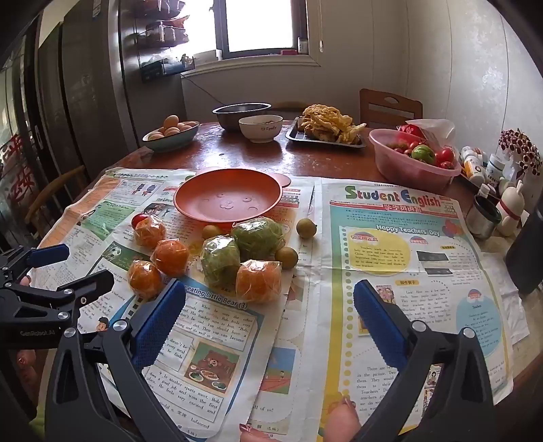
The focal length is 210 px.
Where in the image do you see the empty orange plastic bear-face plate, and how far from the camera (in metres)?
(228, 197), 0.311 metres

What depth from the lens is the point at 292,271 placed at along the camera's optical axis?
21.0 centimetres

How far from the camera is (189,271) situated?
21.4cm

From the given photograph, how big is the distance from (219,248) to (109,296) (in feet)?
0.509

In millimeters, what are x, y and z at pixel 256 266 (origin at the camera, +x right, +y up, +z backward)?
(-10, -34, -171)

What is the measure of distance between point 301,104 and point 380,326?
135.1cm

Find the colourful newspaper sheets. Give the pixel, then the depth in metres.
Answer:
(400, 258), 0.210 metres

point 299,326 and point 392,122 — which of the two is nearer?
point 299,326

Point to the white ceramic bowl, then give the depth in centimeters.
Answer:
(260,128), 45.5 centimeters

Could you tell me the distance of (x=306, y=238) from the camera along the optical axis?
0.240 m

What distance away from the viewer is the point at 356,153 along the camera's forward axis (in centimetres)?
44.5

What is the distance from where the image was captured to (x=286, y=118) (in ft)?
4.033

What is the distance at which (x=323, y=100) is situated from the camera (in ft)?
3.703

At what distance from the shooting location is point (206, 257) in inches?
7.08

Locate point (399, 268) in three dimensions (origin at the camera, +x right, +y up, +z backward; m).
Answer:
(0.148, -0.049, -0.200)

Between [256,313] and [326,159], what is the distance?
0.353 metres

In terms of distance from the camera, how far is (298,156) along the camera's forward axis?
0.431m

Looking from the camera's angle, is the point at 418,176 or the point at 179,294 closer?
the point at 179,294

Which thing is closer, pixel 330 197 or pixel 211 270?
pixel 211 270

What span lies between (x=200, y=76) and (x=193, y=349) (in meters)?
1.467
